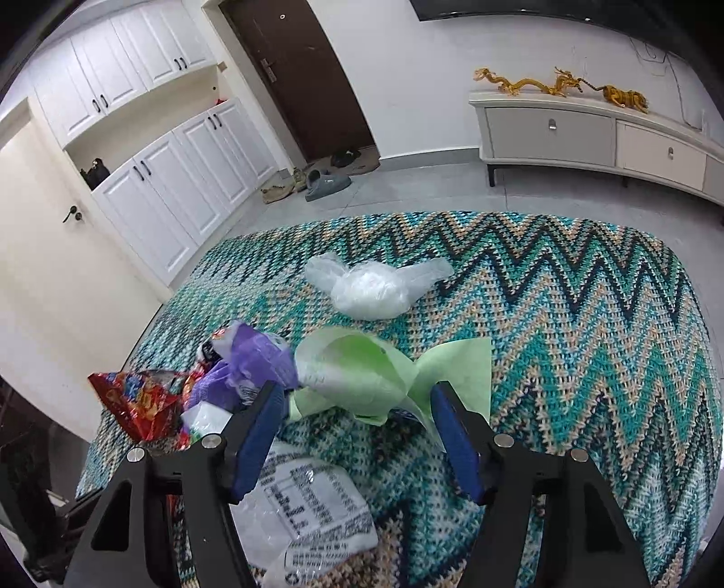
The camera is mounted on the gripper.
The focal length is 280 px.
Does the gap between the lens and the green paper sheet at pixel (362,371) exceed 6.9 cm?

Yes.

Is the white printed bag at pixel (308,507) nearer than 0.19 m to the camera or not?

Yes.

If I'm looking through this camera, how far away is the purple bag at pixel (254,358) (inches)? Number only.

5

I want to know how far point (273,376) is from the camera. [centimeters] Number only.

14

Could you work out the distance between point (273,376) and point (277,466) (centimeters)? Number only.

5

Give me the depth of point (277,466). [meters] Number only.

0.11

